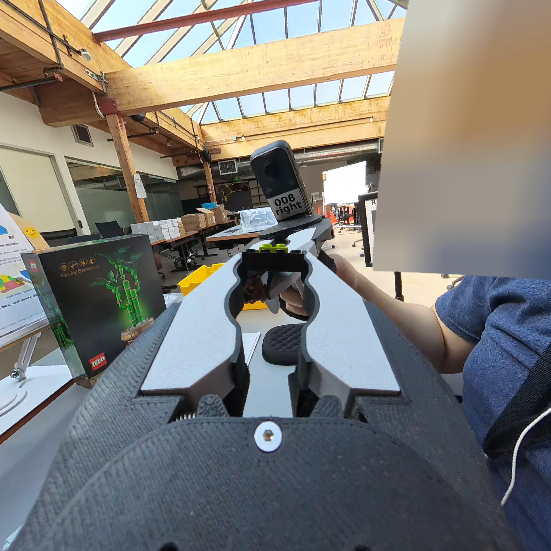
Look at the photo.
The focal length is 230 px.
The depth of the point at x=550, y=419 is 0.177 m.
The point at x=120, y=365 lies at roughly 0.070 m from the camera.
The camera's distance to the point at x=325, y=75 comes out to 3.707 m.
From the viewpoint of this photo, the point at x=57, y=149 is 4.345 m away.
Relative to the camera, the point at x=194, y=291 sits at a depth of 0.101 m.
